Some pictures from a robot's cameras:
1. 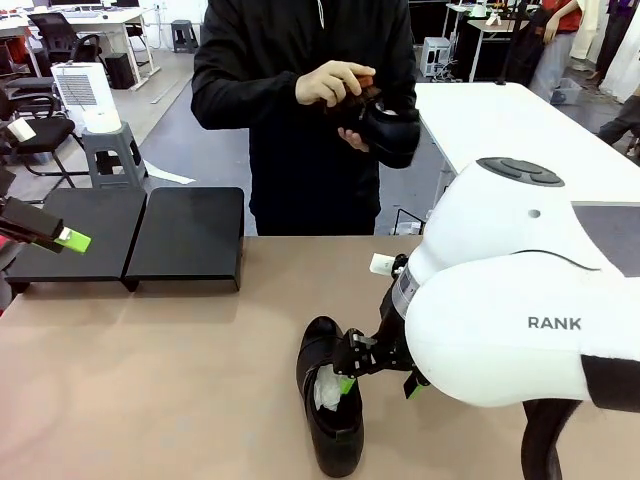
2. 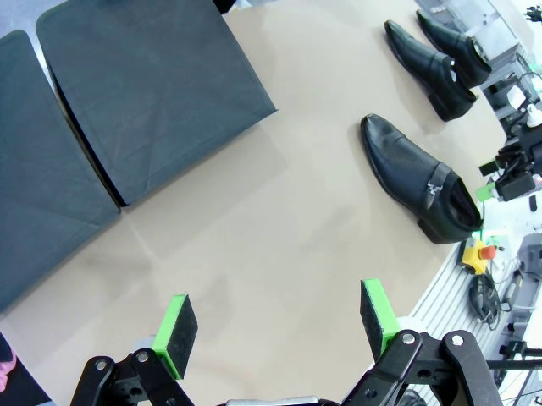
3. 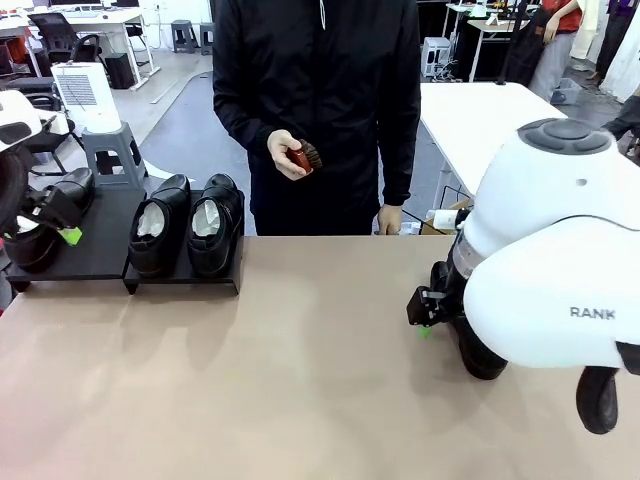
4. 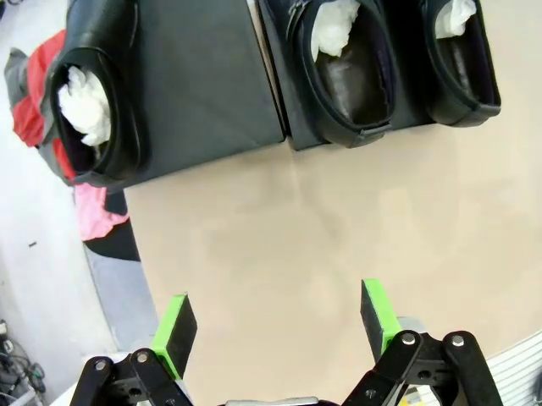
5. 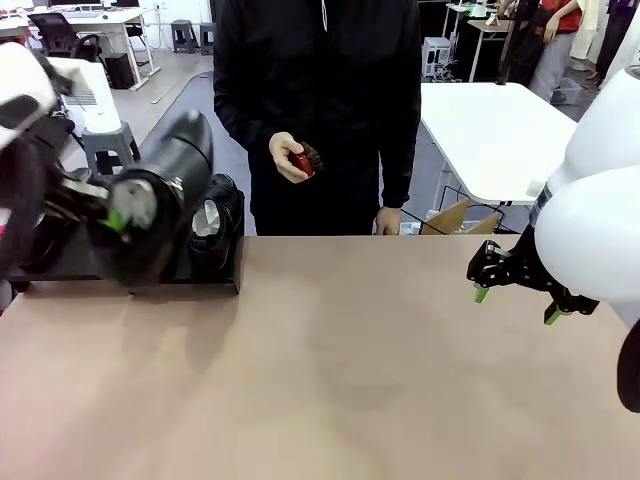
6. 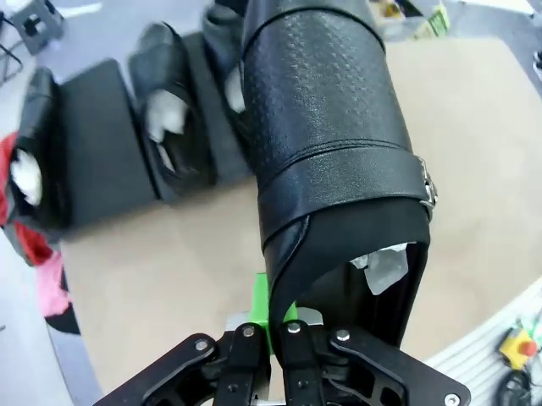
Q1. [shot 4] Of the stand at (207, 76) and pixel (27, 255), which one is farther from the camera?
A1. Pixel (27, 255).

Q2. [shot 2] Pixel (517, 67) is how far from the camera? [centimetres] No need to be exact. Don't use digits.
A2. One hundred sixty-seven centimetres.

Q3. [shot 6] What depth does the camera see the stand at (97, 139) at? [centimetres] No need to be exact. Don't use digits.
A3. Forty-two centimetres.

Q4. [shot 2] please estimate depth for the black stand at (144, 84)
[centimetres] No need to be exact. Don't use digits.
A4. Twenty-nine centimetres.

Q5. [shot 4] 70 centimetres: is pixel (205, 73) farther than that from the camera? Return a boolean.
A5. False

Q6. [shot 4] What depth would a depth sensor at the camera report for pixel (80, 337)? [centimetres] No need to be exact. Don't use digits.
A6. One hundred forty-four centimetres.

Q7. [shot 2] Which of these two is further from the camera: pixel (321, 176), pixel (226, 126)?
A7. Pixel (321, 176).

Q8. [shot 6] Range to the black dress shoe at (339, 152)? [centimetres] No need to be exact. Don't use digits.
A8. Ten centimetres.

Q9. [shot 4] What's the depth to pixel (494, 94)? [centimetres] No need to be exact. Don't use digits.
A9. Twenty-one centimetres.

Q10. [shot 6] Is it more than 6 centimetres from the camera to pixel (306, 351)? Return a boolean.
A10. True

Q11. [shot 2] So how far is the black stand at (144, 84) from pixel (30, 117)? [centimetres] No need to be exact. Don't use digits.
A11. Thirteen centimetres.

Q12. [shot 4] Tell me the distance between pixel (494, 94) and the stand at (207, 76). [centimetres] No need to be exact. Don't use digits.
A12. Twenty-eight centimetres.

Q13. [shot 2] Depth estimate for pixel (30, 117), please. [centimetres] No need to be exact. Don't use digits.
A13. Twenty-three centimetres.

